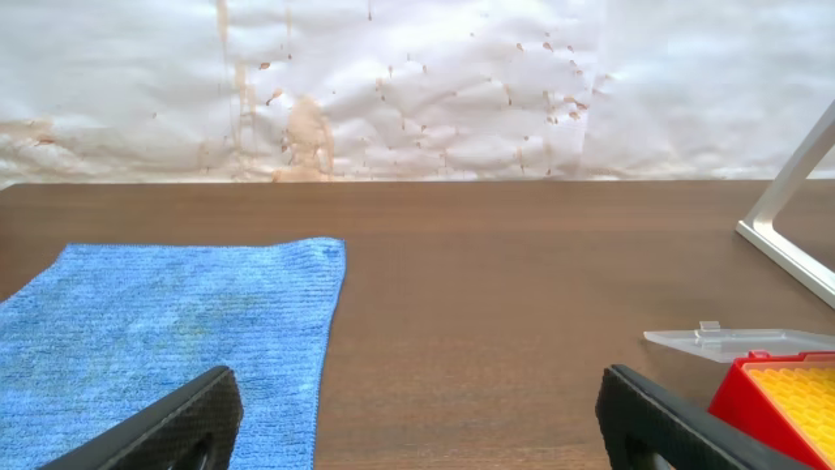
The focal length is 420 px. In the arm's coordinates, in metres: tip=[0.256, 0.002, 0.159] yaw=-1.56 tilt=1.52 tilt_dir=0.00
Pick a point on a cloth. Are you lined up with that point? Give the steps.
Cloth: at (144, 340)
Spot straight below the gripper: below the picture
Gap right in the picture ~ -0.216 m
Gap up in the picture ~ 0.167 m
Picture right, in the arm's axes = (cos(yaw), sin(yaw)) = (cos(-1.56), sin(-1.56)) = (0.011, -1.000)
Picture up, in the arm's axes = (-sin(yaw), cos(yaw)) = (1.000, 0.011)
Move = gap right * picture right + gap up * picture up = -0.216 * (0.011, -1.000) + 0.167 * (1.000, 0.011) = (0.165, 0.218) m
Goal = tip + move = (0.256, 0.002) + (0.165, 0.218) = (0.421, 0.220) m
Distance to move = sqrt(0.165**2 + 0.218**2) = 0.273 m
Lined up (within 0.02 m)? 0.273 >= 0.02, so no
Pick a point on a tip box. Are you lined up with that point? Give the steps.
Tip box: at (783, 392)
Spot straight below the gripper: below the picture
Gap right in the picture ~ 0.203 m
Gap up in the picture ~ 0.105 m
Picture right, in the arm's axes = (cos(yaw), sin(yaw)) = (cos(-1.56), sin(-1.56)) = (0.011, -1.000)
Picture up, in the arm's axes = (-sin(yaw), cos(yaw)) = (1.000, 0.011)
Move = gap right * picture right + gap up * picture up = 0.203 * (0.011, -1.000) + 0.105 * (1.000, 0.011) = (0.107, -0.202) m
Goal = tip + move = (0.256, 0.002) + (0.107, -0.202) = (0.363, -0.200) m
Distance to move = sqrt(0.107**2 + (-0.202)**2) = 0.229 m
Lined up (within 0.02 m)? 0.229 >= 0.02, so no
